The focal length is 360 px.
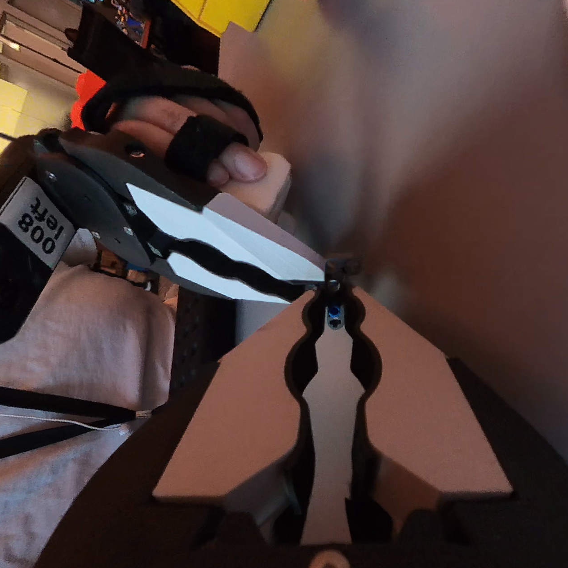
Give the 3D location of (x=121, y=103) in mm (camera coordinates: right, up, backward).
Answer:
(-78, 89, -206)

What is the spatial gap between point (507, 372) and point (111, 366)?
34.8 cm

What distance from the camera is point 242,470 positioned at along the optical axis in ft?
0.218

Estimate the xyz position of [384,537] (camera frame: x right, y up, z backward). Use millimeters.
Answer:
(36, -91, -117)

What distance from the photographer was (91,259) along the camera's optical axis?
1.343 feet

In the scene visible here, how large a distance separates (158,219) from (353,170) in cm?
9.9

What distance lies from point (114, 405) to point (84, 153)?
0.797ft

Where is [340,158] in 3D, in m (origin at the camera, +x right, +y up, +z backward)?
(0.033, 0.068, -0.205)

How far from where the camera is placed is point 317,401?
171mm

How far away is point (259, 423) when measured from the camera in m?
0.077

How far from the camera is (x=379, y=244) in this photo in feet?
0.520

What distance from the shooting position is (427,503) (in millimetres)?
57

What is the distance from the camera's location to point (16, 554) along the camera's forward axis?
0.271 meters

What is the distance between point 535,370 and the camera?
0.089m

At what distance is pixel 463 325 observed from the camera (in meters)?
0.112
